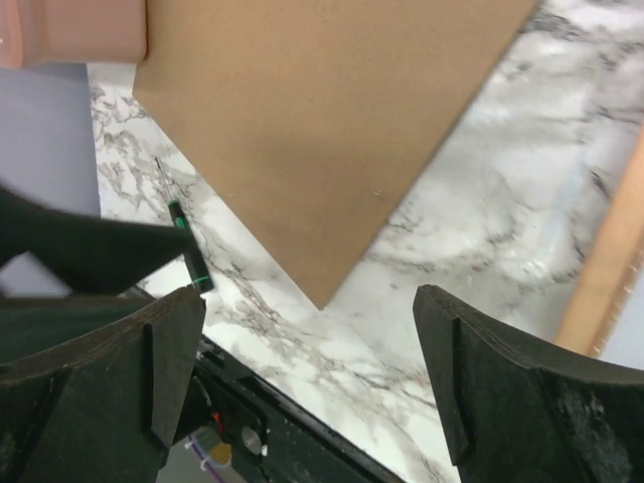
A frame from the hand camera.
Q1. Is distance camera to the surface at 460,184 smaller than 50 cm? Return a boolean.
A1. true

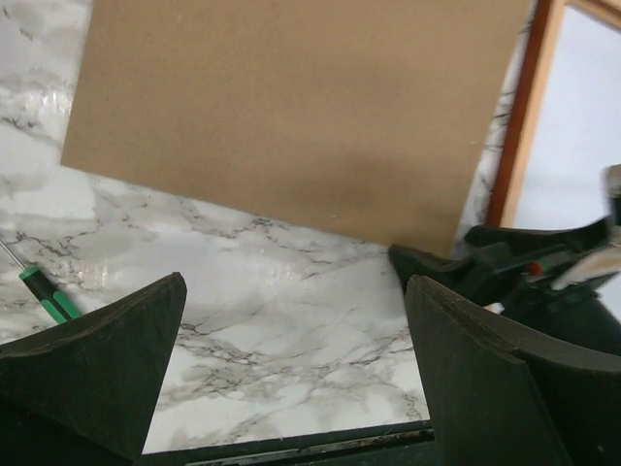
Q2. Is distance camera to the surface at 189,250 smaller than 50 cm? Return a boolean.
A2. true

